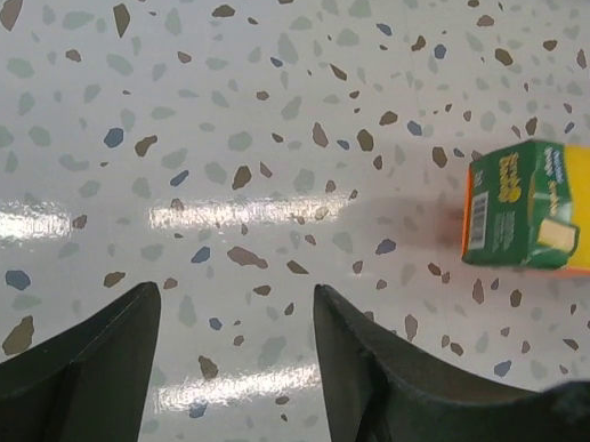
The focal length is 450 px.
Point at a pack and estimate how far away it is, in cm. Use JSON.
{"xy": [538, 208], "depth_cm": 24.2}
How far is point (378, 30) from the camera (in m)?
0.38
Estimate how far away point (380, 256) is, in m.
0.35
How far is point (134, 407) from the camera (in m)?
0.12
